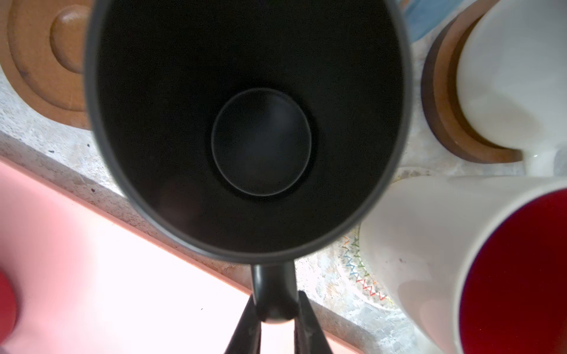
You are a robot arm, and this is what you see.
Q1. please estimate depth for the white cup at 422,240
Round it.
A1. 9 cm

